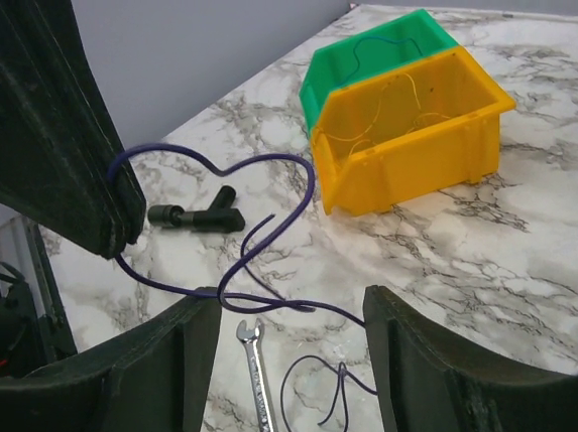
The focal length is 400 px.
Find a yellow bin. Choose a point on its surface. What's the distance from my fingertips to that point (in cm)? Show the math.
Where the fingertips would meet: at (291, 296), depth ≈ 14.9 cm
Yellow bin: at (399, 111), depth ≈ 42.9 cm
Forward = object depth − fingertip depth = 42.9 − 14.9 = 28.0 cm
Right of the fingertips ≈ 10.7 cm
Down from the fingertips ≈ -16.4 cm
Distance = √(forward² + right² + down²) = √(28.0² + 10.7² + (-16.4)²) = 34.2 cm
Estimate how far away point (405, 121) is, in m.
0.439
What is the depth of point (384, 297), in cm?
12.6
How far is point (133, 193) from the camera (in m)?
0.098
